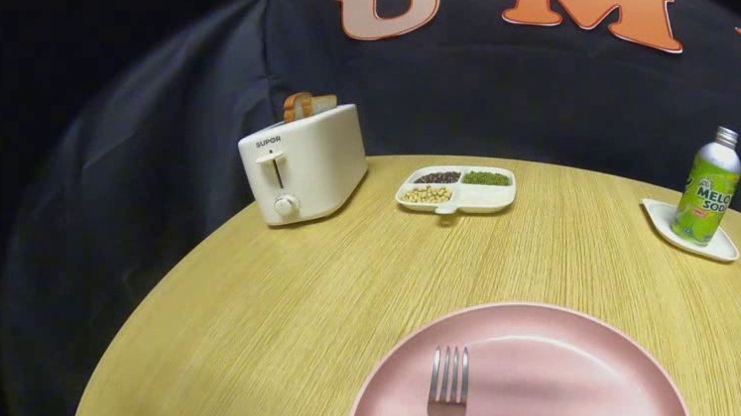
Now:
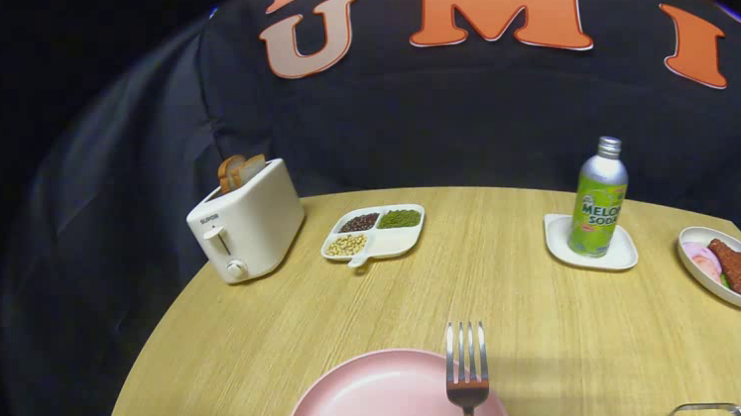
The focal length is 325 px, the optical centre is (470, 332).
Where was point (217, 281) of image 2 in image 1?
[256, 223]
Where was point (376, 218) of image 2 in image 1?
[457, 176]
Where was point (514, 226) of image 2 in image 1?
[612, 204]
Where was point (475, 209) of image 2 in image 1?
[566, 183]
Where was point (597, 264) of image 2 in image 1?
[705, 252]
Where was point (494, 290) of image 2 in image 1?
[612, 260]
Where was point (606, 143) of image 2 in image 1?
[724, 131]
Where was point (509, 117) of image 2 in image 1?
[597, 101]
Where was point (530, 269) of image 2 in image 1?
[642, 246]
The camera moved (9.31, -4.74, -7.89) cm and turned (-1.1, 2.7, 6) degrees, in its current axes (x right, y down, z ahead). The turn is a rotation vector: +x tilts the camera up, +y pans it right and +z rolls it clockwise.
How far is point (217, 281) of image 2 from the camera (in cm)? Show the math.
Same point in image 1: (256, 223)
Lens distortion: too large to triangulate
Estimated depth ≈ 43.6 cm
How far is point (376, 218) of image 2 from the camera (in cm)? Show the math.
Same point in image 1: (457, 176)
Lens distortion: too large to triangulate
Estimated depth ≈ 49.7 cm
